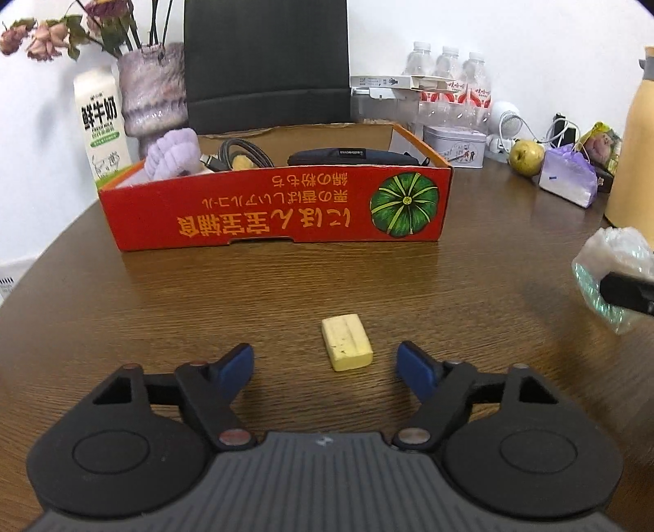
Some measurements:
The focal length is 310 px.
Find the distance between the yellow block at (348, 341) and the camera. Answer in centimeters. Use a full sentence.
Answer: The camera sees the yellow block at (348, 341) at a depth of 16.0 centimeters.
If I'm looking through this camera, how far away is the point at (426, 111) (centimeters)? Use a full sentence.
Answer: Looking through the camera, the point at (426, 111) is about 48.7 centimeters away.
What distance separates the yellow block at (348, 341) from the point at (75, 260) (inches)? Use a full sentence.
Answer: Going straight from the yellow block at (348, 341) to the point at (75, 260) covers 12.8 inches.
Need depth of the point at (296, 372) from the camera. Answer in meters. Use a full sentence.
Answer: The distance between the lens and the point at (296, 372) is 0.160 meters.
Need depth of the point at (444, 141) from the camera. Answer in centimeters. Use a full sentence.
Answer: Relative to the camera, the point at (444, 141) sits at a depth of 44.1 centimeters.
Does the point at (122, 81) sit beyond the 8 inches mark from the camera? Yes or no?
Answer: yes
